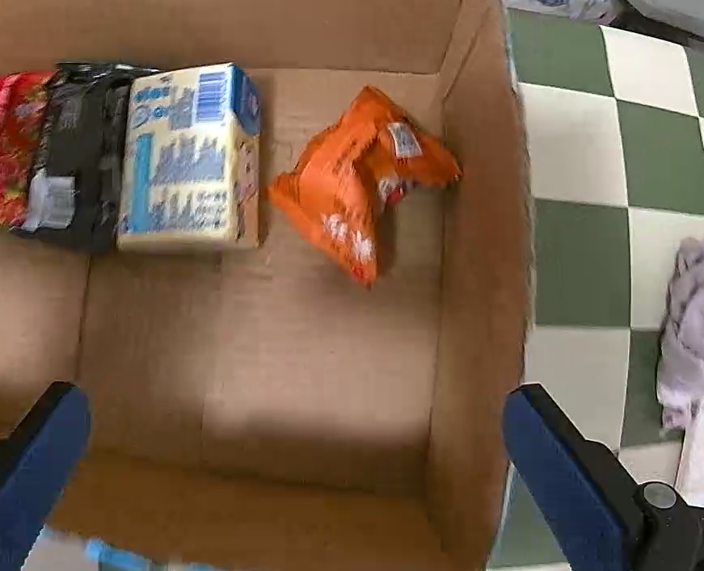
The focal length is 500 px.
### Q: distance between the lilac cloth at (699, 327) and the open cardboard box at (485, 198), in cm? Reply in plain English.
In the real scene, the lilac cloth at (699, 327) and the open cardboard box at (485, 198) are separated by 16.1 centimetres, point to point.

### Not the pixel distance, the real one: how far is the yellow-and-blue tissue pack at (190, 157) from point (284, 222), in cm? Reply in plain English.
The vector from the yellow-and-blue tissue pack at (190, 157) to point (284, 222) has a length of 6.3 centimetres.

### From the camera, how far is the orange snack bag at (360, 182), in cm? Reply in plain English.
Along the camera's viewing axis, the orange snack bag at (360, 182) is 21.3 centimetres out.

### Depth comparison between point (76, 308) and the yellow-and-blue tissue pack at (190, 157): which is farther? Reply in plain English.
Comparing the yellow-and-blue tissue pack at (190, 157) and point (76, 308), the more distant object is point (76, 308).

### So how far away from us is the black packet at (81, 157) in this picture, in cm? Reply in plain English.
The distance between the lens and the black packet at (81, 157) is 24.2 centimetres.

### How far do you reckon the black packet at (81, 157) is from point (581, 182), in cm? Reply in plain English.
The black packet at (81, 157) and point (581, 182) sit about 29.3 centimetres from each other.

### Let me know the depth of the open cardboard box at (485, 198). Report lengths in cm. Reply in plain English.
In camera coordinates, the open cardboard box at (485, 198) has a depth of 19.6 centimetres.

